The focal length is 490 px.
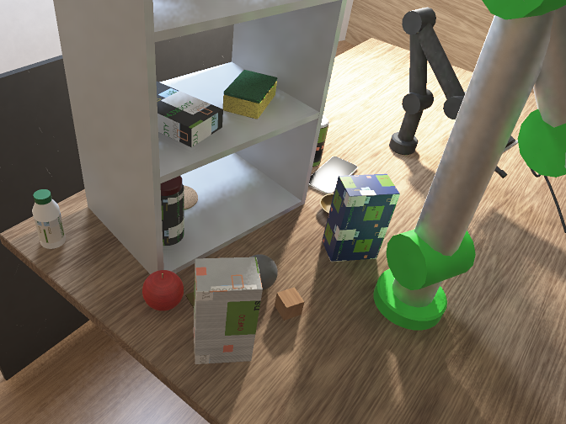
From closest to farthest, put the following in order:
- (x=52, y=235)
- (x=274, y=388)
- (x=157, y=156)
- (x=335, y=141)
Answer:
(x=157, y=156) → (x=274, y=388) → (x=52, y=235) → (x=335, y=141)

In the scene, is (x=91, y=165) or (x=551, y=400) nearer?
(x=551, y=400)

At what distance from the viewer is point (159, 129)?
84.6 cm

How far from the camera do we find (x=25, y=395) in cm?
162.5

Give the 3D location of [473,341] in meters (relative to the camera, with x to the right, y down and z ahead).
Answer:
(0.339, 0.232, 0.901)

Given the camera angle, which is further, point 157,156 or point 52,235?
point 52,235

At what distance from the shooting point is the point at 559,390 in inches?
33.41

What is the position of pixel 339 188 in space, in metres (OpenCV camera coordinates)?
(0.107, -0.045, 0.936)

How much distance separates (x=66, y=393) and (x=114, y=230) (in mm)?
997

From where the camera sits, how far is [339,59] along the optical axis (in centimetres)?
180.4

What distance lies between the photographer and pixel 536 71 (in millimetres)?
628

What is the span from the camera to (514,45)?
0.61 meters

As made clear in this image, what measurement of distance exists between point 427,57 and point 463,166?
0.59 m

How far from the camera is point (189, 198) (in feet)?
3.51

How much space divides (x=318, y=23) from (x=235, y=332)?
0.56 m

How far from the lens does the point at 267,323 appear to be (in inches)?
34.16

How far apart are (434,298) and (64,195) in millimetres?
1130
